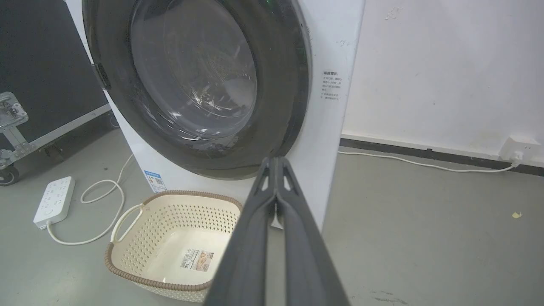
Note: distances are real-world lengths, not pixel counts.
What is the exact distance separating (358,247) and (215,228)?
431mm

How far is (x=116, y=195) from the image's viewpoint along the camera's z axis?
80.6 cm

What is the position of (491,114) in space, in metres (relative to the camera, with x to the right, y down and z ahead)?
(0.823, -0.137, 0.732)

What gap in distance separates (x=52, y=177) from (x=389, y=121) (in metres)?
1.54

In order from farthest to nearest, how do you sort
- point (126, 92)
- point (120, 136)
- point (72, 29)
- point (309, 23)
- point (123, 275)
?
1. point (120, 136)
2. point (72, 29)
3. point (126, 92)
4. point (123, 275)
5. point (309, 23)

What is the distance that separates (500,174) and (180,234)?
123.9 cm

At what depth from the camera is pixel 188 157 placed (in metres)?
0.51

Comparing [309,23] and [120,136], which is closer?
[309,23]

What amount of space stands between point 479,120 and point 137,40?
1134 millimetres

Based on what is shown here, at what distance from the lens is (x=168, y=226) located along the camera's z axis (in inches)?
25.30

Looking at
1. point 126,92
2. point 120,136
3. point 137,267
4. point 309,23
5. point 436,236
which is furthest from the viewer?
point 120,136

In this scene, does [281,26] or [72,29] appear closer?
[281,26]

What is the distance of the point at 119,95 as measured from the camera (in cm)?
48.7

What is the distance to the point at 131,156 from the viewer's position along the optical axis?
102.6 cm

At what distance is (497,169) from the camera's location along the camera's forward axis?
81.1cm

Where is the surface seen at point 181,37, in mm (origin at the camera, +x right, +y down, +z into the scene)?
(-180, -231, 417)

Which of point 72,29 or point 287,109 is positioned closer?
point 287,109

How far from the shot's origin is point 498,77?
66.6cm

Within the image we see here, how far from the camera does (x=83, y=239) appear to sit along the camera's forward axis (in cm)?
65.1

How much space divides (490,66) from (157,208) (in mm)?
1163

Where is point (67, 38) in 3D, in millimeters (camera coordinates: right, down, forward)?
(-918, -512, 893)

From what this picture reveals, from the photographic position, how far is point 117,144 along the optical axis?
1.13m

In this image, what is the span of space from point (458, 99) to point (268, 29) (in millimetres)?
830
